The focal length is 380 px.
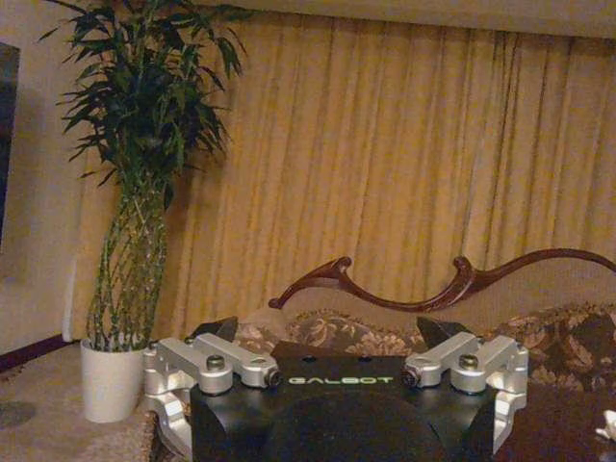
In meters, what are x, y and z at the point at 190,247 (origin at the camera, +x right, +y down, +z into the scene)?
(-0.778, 0.084, 2.453)

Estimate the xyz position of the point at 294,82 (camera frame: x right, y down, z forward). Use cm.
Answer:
(-10.1, -96.9, 239.8)

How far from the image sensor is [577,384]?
1.42m

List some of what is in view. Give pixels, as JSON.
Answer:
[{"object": "white scrap", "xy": [608, 424]}]

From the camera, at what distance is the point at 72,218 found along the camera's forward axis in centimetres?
246.9

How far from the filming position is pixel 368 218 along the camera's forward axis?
2370 millimetres

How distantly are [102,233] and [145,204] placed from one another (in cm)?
87.5

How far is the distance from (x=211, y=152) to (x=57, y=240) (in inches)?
46.22

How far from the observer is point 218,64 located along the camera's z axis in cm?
243.7

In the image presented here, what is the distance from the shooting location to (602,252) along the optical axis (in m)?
2.23

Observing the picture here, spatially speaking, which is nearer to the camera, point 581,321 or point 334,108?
point 581,321

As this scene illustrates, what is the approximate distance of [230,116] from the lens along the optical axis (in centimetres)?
243.8

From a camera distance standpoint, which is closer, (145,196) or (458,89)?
(145,196)

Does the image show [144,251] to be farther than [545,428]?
Yes

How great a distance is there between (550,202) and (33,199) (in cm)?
304.8

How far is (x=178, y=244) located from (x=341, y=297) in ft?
3.98

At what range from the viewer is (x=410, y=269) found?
236.9cm

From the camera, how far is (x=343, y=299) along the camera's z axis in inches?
71.25
